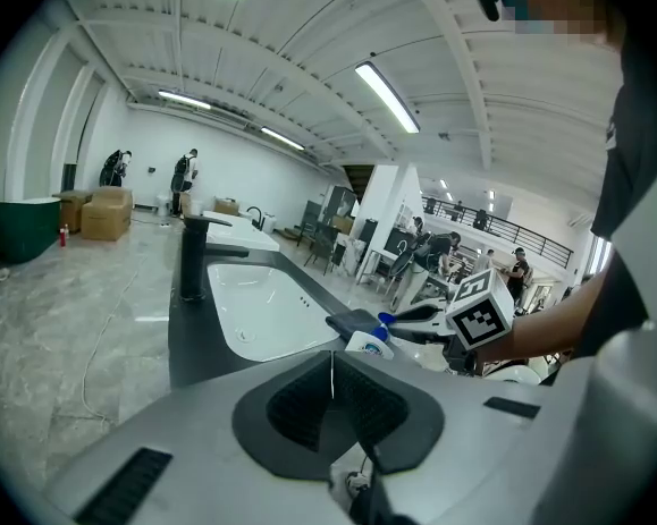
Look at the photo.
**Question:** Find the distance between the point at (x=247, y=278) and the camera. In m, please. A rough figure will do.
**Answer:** That's 0.6 m.

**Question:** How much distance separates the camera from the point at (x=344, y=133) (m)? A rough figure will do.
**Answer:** Looks like 3.2 m.

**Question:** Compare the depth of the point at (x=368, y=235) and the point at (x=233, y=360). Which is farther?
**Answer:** the point at (x=368, y=235)

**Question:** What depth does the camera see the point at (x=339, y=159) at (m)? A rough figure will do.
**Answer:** Looks like 4.2 m.

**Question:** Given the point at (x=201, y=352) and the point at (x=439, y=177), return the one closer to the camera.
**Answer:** Looks like the point at (x=201, y=352).

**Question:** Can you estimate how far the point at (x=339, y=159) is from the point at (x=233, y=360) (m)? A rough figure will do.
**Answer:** approx 5.0 m

